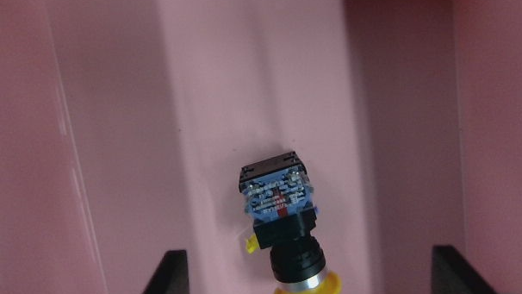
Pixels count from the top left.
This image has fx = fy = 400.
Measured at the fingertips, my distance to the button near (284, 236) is 4.6 centimetres.
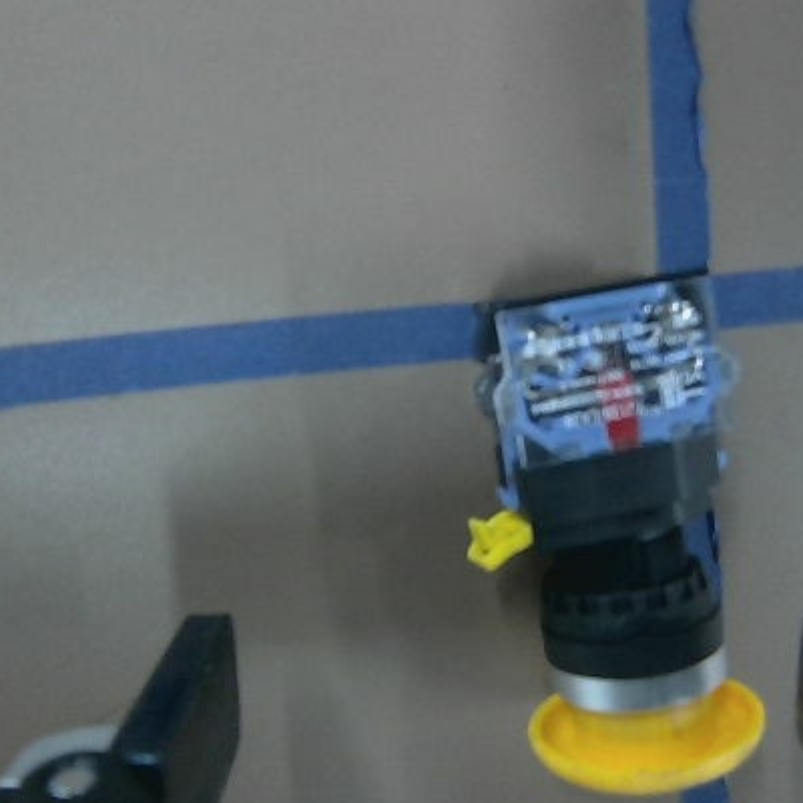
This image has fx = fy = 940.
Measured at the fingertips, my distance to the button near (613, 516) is 3.1 centimetres.
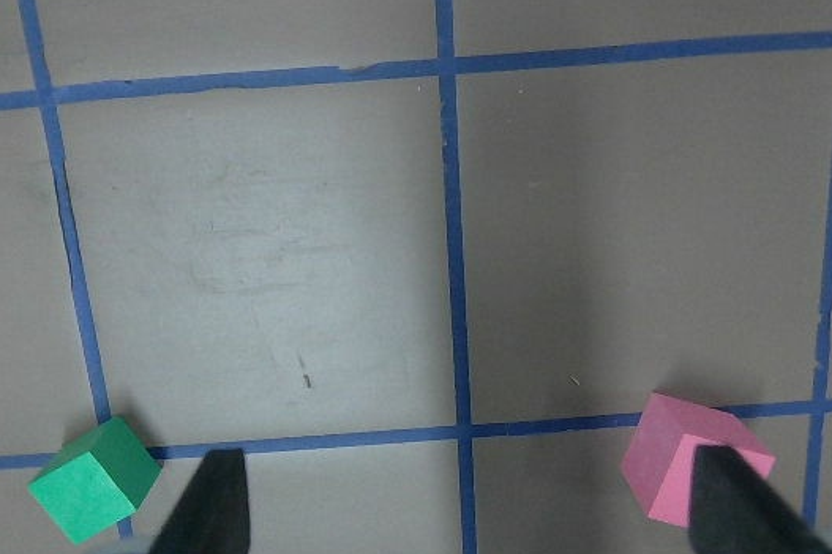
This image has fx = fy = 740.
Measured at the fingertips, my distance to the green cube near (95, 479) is 36.0 centimetres.
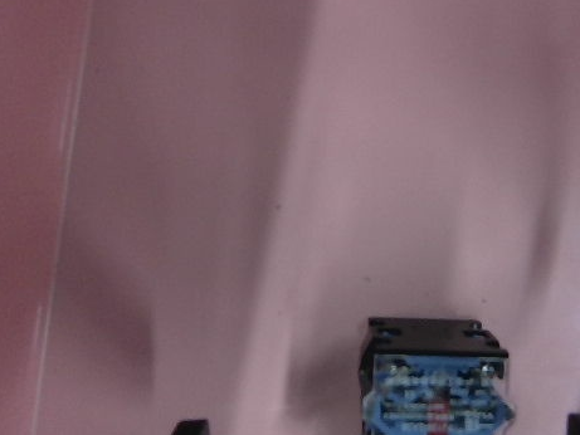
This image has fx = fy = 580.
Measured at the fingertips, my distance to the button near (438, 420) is 2.5 centimetres.
